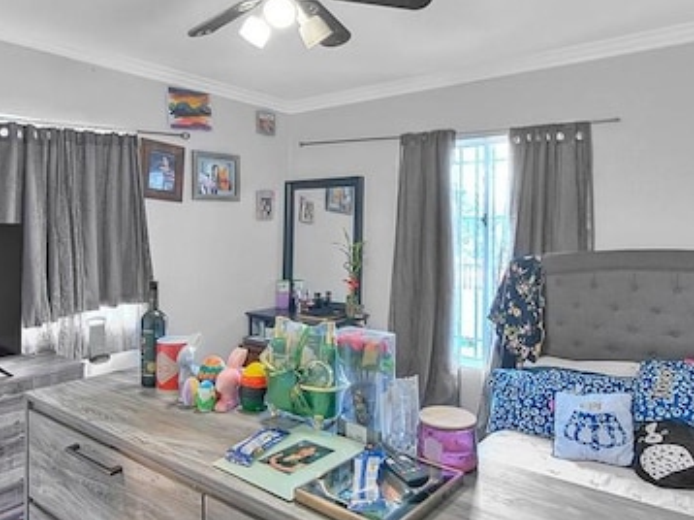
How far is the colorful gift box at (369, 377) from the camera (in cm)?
129.4
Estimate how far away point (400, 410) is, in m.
1.233
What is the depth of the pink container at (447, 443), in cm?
114.6
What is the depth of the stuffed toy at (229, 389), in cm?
147.8
